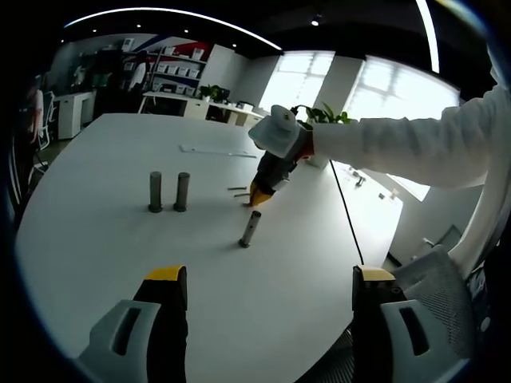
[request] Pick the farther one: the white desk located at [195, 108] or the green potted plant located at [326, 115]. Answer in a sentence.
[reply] That would be the white desk.
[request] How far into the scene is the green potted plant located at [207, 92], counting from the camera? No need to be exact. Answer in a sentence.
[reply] I'd estimate 2678 mm.
